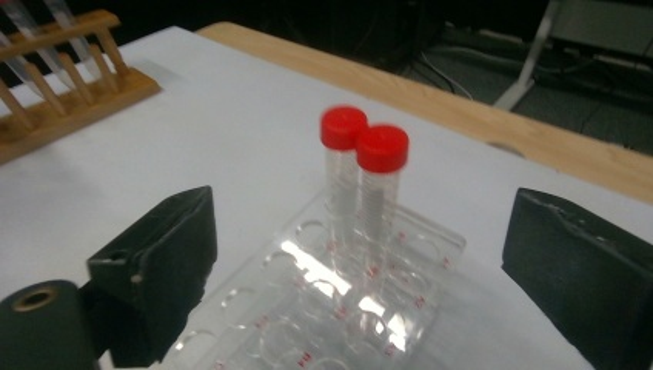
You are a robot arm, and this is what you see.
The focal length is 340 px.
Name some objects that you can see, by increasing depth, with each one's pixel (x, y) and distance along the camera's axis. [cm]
- glass test tube: [382, 151], 12.6 cm
- clear vial with red cap: [341, 128], 13.9 cm
- clear plastic well plate: [305, 301], 14.8 cm
- glass test tube: [17, 63], 34.3 cm
- wooden test tube rack: [26, 128], 34.4 cm
- glass test tube: [45, 57], 35.5 cm

